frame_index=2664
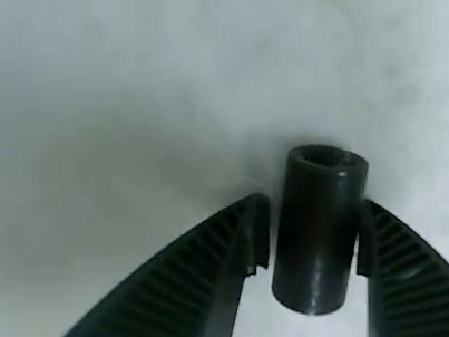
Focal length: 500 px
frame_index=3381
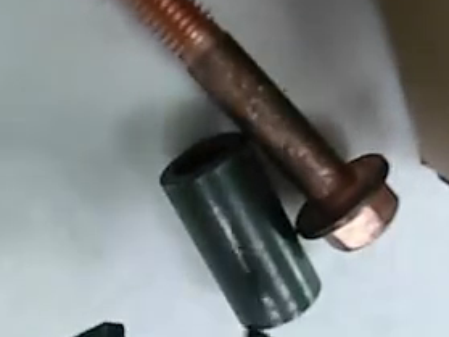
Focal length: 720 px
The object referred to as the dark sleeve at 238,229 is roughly 38 millimetres long.
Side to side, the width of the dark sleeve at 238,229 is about 17 millimetres.
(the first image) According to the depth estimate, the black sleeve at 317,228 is 113 millimetres from the camera.
